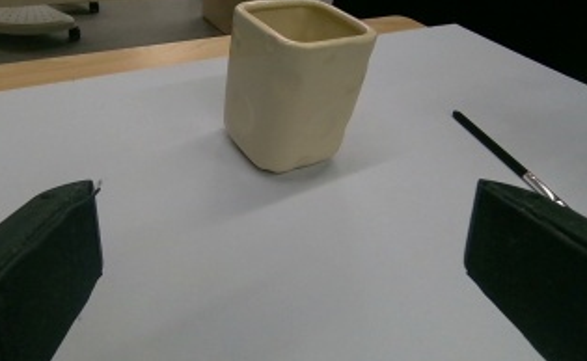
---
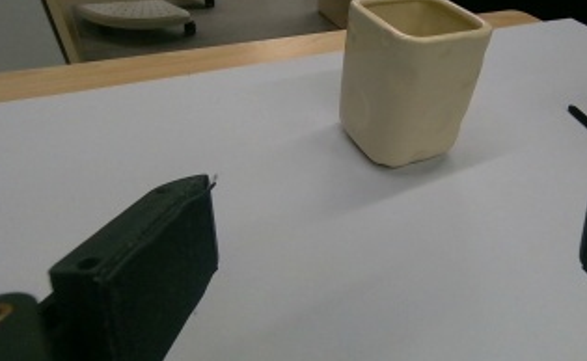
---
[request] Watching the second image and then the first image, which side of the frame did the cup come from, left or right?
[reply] Right.
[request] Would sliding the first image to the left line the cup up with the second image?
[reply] No.
